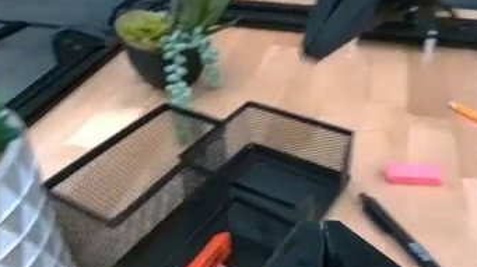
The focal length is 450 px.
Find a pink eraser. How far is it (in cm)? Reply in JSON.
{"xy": [421, 174], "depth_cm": 39.8}
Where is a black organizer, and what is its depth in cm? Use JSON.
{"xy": [154, 201], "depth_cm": 24.4}
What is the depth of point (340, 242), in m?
0.090
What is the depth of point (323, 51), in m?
0.217
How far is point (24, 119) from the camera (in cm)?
45.7
